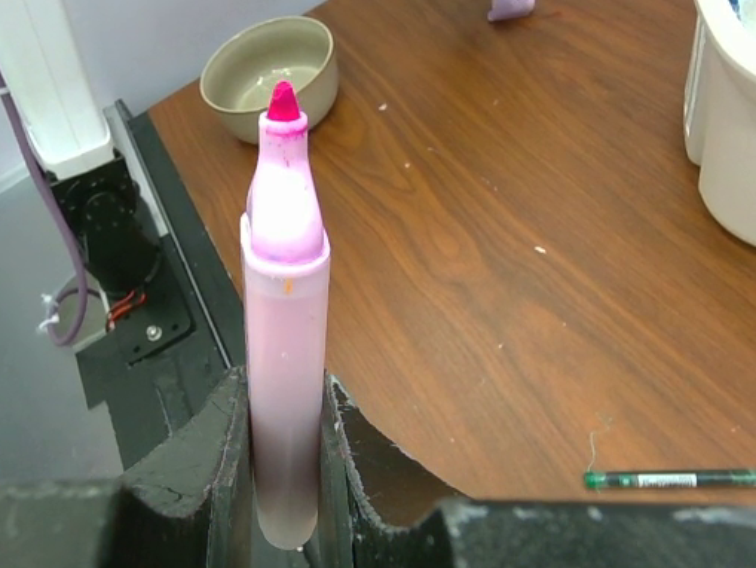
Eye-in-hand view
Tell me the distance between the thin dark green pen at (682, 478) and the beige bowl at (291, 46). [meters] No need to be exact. ~0.53 m
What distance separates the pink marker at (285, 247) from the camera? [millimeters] ~90 mm
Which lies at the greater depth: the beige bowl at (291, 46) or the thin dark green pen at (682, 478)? the beige bowl
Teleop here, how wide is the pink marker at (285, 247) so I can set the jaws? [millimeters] ~14 mm
